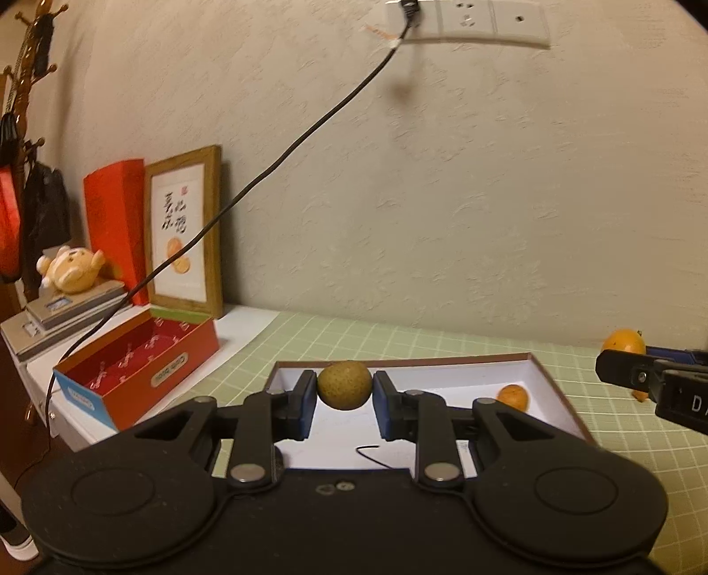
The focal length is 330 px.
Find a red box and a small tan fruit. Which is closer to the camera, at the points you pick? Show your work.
Red box: at (148, 344), depth ≈ 53.0 cm
Small tan fruit: at (343, 382), depth ≈ 14.1 cm
Compare the depths: 14.1 < 53.0
Answer: small tan fruit
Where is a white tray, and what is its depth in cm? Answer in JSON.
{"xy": [463, 380], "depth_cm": 39.1}
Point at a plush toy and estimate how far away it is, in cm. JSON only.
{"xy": [72, 272], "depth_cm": 59.9}
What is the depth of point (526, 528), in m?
0.040
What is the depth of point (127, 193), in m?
0.627
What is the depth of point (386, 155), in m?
0.494
